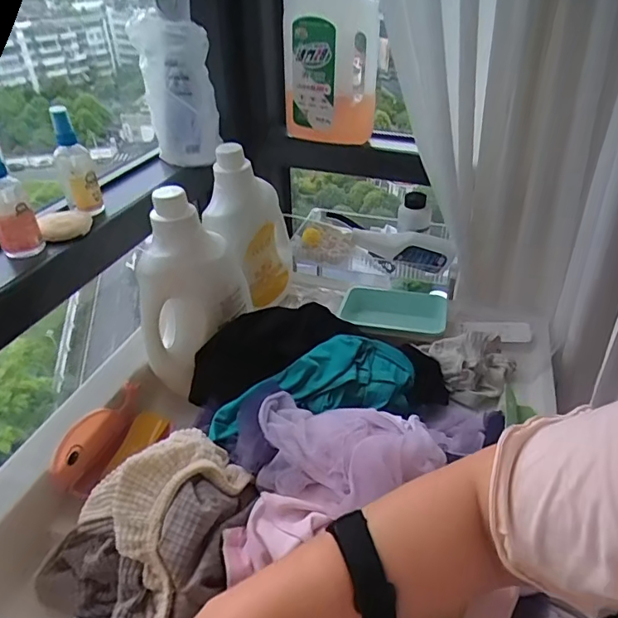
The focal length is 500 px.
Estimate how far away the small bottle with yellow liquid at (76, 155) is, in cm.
63.0
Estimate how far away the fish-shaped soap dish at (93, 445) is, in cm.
62.6
